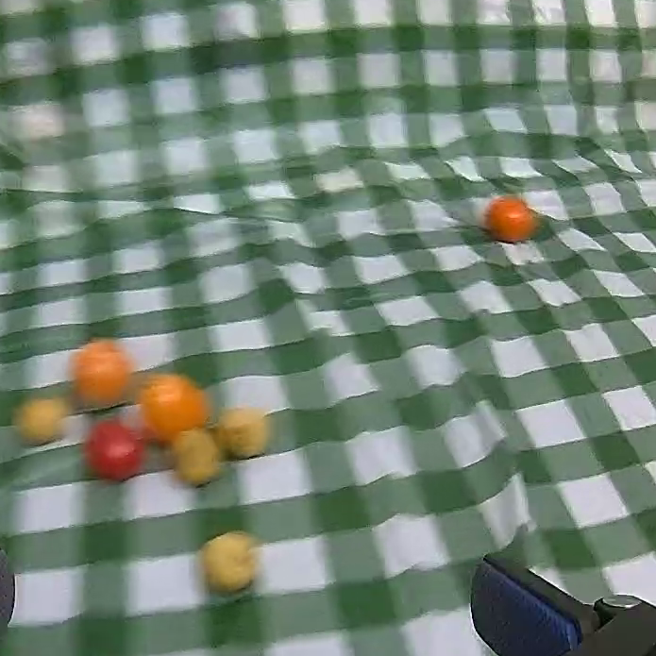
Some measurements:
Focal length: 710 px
In a list sorted by increasing x-coordinate, would an object exactly at the image centre come after or before the green-and-white checked cloth at (x=189, y=61)?
Answer: After.
Tap the small yellow fruit at (x=230, y=560) on its left side, camera view. Does the small yellow fruit at (x=230, y=560) end up closer or farther, relative to the small orange at (x=99, y=368)?
Answer: Farther.
Counting pixel columns from the left edge, does the small yellow fruit at (x=230, y=560) sit in a lower-numbered column than the small orange at (x=99, y=368)?
Answer: No.
Suppose you tipped the photo onto its side so its top edge faced right. Which of the small yellow fruit at (x=230, y=560) or the small orange at (x=99, y=368) would sit nearer the left edge?
Answer: The small yellow fruit.
